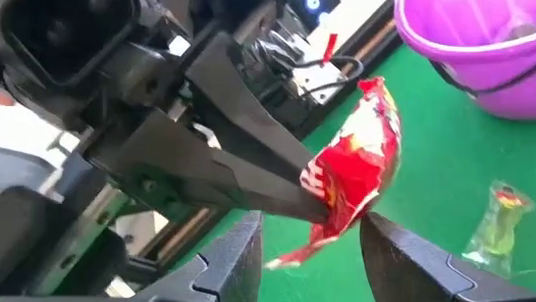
Prompt: To make the packet near (357, 175)'s bounding box enclose the purple cup as well, do you extend it on the right or left side?
Response: right

Prompt: Trimming the picture from its right side, which would disappear sooner: the packet near (357, 175) or the purple cup?
Response: the purple cup

Prompt: If a radar at the camera scanned the scene, which of the purple cup or the packet near (357, 175) would give the shorter echo delay?
Response: the packet

Prompt: Relative to the packet near (357, 175), does the purple cup belong to the background or the foreground of the shot?
Response: the background

